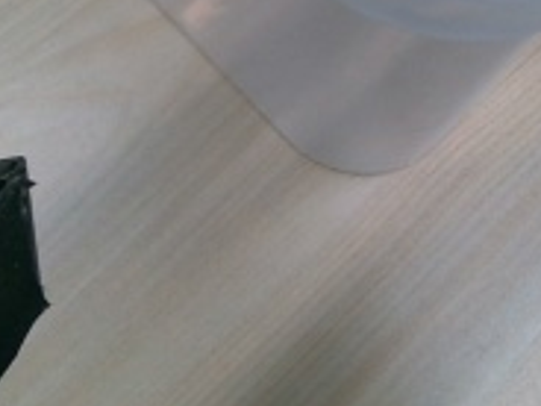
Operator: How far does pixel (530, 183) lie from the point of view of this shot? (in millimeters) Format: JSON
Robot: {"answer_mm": 183}
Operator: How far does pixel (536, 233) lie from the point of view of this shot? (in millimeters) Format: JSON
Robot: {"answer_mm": 179}
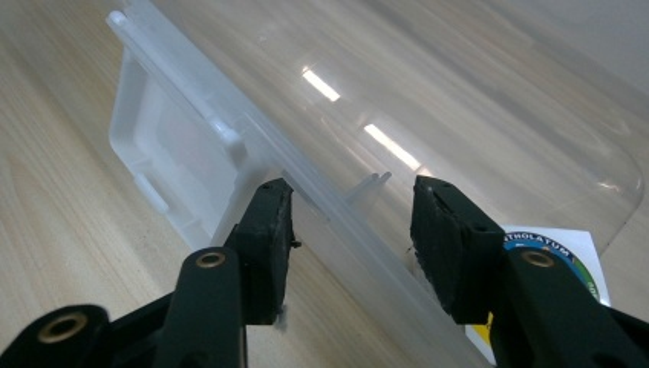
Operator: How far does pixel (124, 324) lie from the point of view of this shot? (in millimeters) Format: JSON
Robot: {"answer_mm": 61}
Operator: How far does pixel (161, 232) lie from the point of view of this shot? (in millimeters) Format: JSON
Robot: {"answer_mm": 174}
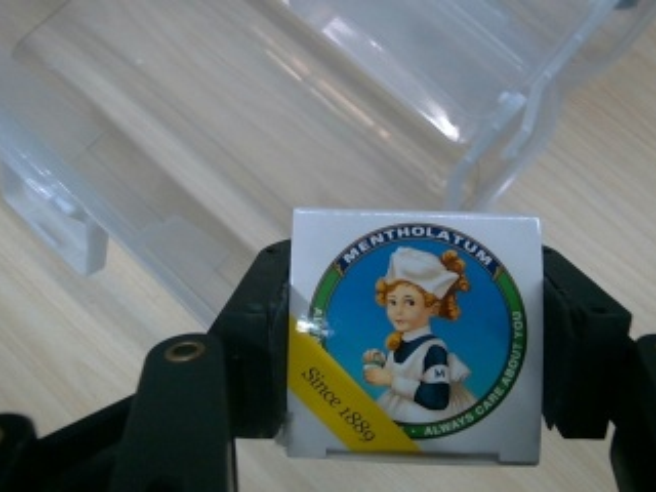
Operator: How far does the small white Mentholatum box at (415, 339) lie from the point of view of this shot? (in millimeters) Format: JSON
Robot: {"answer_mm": 73}
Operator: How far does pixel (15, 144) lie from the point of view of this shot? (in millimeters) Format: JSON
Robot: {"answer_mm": 200}
